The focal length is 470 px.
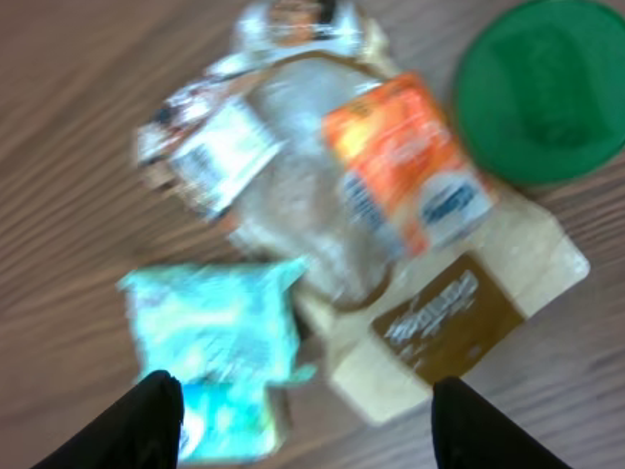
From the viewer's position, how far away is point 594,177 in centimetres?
24.1

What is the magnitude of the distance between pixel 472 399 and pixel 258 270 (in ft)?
0.620

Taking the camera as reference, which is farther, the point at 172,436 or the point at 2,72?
the point at 2,72

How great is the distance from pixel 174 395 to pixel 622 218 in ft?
0.815

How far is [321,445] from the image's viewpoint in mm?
309

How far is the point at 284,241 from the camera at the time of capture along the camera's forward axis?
0.265 meters

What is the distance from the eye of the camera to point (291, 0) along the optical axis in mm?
224

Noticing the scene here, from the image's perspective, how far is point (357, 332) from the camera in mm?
258

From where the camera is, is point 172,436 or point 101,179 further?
point 101,179

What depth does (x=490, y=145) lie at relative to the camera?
0.561 ft

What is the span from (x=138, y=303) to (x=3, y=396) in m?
0.166

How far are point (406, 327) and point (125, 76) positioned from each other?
221mm

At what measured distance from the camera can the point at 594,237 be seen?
24.7cm

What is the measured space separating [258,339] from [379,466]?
0.407ft

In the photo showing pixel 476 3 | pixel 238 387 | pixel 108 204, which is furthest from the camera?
pixel 108 204

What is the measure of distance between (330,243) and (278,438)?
12.7 centimetres

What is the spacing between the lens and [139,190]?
295 millimetres

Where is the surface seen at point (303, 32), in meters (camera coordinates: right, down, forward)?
(-0.005, -0.101, 0.230)

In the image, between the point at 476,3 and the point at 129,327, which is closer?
the point at 476,3

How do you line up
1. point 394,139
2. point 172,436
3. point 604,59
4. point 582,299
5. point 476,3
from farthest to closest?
point 582,299 > point 476,3 > point 394,139 > point 604,59 > point 172,436

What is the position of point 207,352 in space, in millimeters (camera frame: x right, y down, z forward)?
(-63, 70, 281)

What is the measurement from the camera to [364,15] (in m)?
0.231

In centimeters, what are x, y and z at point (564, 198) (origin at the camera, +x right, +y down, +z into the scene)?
(13.5, -1.9, 24.6)
